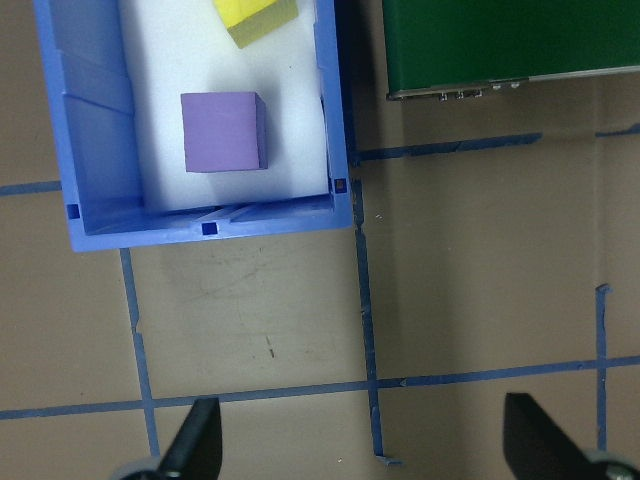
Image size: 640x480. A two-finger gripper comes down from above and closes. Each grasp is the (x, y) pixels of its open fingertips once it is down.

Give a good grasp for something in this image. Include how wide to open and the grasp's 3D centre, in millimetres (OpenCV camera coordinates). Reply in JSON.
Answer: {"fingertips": [[181, 136], [275, 135]], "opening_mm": 80, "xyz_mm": [-81, -88, 391]}

